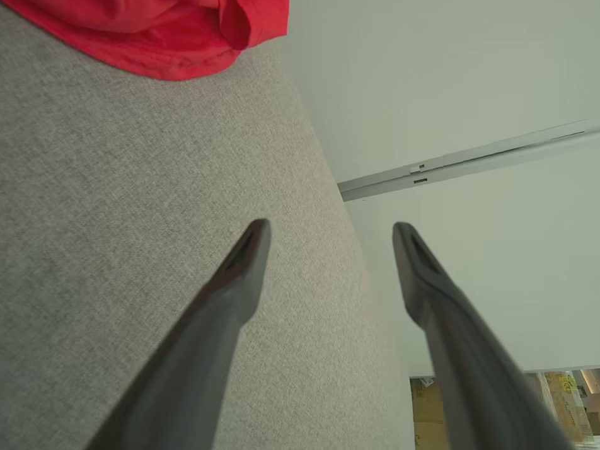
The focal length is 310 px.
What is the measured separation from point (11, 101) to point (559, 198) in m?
0.923

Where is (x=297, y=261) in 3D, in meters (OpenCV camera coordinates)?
(-0.002, 0.031, 0.263)

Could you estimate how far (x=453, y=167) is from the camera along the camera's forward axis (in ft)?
2.290

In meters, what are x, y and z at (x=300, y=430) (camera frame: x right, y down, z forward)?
(0.001, 0.153, 0.231)

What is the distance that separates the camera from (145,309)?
0.465 feet

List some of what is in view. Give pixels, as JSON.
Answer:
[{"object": "garment", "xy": [158, 29]}]

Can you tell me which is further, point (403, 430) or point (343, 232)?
point (403, 430)

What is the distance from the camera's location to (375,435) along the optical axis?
383 millimetres

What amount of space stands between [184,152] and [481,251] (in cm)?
87.3

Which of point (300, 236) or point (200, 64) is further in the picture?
point (300, 236)

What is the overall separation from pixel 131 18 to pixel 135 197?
0.260ft

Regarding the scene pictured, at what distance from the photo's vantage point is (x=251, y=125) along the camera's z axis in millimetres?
234

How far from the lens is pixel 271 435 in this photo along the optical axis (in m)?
0.202

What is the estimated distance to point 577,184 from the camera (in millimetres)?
651

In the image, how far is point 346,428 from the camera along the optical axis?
11.97 inches

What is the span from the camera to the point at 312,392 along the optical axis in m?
0.254

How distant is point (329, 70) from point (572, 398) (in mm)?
1389

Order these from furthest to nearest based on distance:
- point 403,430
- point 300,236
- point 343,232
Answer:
point 403,430 > point 343,232 > point 300,236
